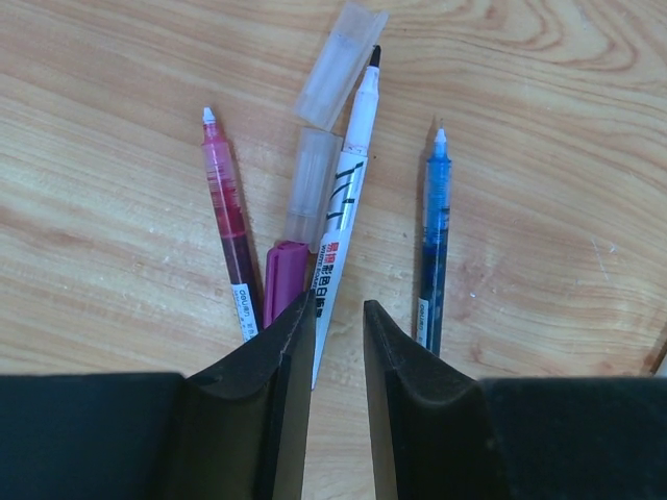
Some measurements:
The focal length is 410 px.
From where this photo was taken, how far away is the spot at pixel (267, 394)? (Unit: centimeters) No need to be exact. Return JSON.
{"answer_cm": 6}
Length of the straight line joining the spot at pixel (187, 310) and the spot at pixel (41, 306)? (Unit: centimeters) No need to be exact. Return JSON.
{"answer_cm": 6}
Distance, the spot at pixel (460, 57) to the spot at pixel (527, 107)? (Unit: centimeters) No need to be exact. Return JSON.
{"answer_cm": 3}
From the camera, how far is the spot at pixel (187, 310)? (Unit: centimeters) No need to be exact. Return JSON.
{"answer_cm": 16}
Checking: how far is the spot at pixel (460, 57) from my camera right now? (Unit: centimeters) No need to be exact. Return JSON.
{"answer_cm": 14}
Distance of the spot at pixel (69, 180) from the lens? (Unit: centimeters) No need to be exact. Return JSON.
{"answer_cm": 15}
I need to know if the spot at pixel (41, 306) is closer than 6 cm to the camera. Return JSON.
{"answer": false}
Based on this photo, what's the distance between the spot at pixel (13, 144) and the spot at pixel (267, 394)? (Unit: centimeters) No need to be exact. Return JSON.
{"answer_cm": 14}
